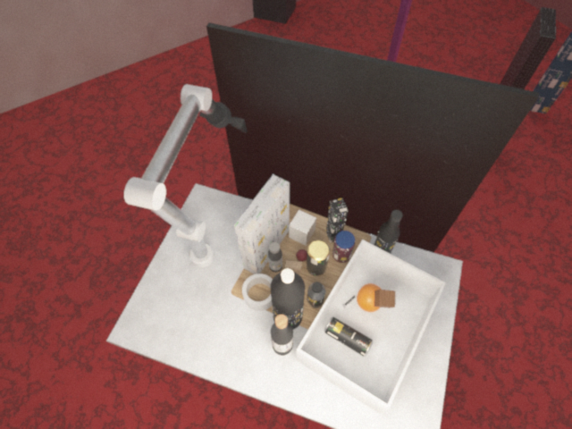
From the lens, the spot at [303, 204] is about 1.9 meters away.
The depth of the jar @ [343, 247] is 1.2 meters.
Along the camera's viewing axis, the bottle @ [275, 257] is 1.2 meters out.
